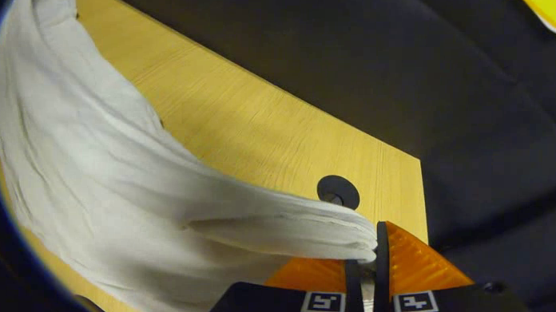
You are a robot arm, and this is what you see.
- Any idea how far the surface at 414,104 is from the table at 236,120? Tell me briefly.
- ~30 cm
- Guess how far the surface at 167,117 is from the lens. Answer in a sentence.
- It's about 33 cm away.
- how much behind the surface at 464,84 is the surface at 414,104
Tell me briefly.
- Around 8 cm, I think.
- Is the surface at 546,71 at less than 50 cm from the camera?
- Yes.
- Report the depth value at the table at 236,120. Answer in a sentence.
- Its depth is about 37 cm.
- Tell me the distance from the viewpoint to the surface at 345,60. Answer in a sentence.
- The depth is 36 cm.
